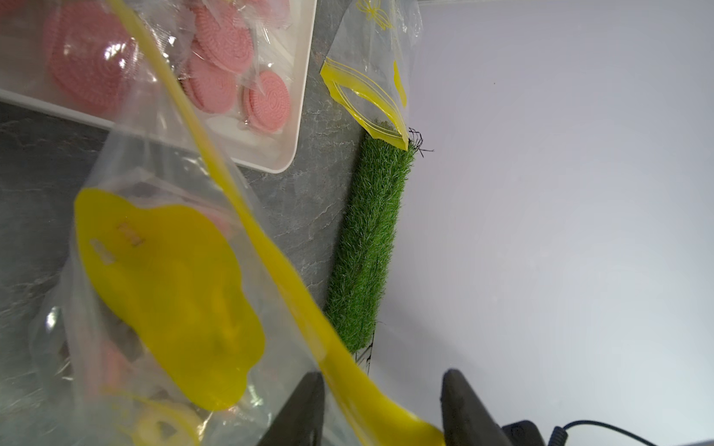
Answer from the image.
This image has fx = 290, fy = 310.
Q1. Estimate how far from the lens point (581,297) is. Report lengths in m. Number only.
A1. 0.537

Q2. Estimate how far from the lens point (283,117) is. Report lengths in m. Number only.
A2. 0.264

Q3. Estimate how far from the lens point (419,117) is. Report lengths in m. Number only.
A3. 0.644

